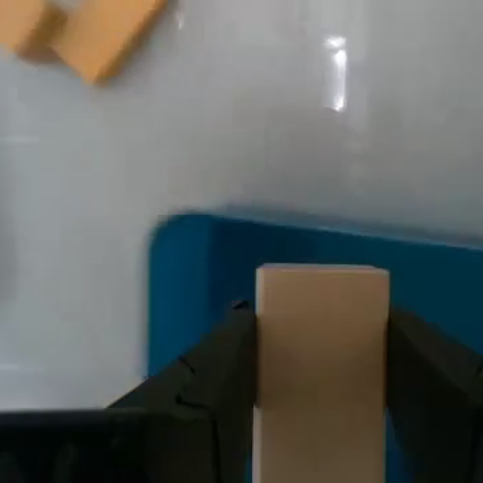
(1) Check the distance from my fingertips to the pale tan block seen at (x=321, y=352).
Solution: 13mm
